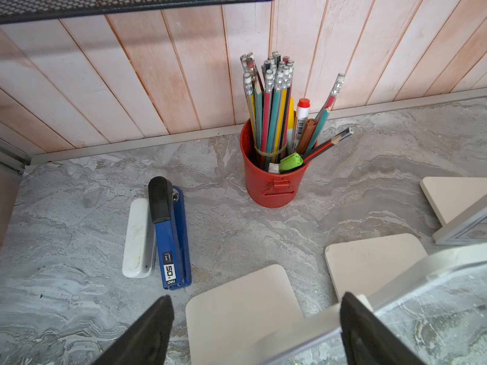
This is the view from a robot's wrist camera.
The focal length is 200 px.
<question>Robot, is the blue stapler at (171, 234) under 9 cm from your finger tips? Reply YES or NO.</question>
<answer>NO.</answer>
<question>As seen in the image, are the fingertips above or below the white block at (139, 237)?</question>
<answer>Below.</answer>
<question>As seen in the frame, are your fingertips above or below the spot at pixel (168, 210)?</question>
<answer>Below.</answer>
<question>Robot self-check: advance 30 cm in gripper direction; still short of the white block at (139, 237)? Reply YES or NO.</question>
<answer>NO.</answer>
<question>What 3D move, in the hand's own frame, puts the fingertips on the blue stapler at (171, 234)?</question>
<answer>Left: 11.4 cm, down: 9.1 cm and forward: 15.8 cm.</answer>
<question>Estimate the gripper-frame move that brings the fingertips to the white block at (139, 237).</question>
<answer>Left: 16.0 cm, down: 9.7 cm and forward: 16.0 cm.</answer>
